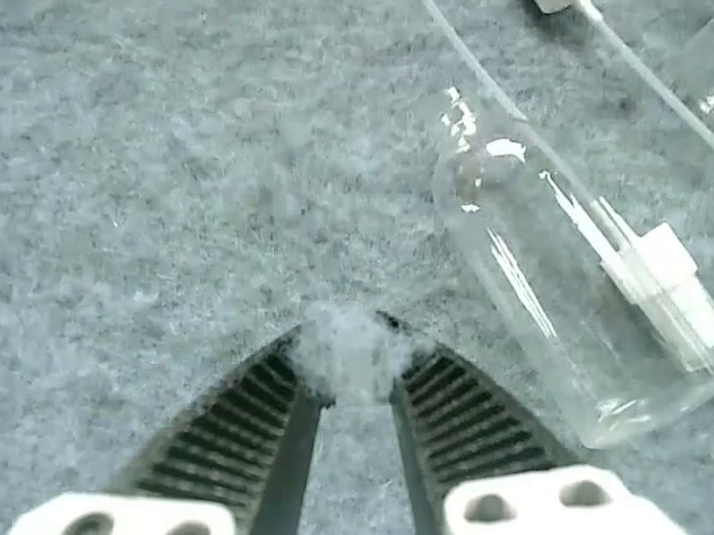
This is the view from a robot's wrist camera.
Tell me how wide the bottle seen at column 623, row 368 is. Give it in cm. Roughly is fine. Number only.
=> 5
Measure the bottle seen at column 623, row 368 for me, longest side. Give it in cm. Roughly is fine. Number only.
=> 12
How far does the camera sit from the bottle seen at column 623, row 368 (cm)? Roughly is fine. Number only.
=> 19
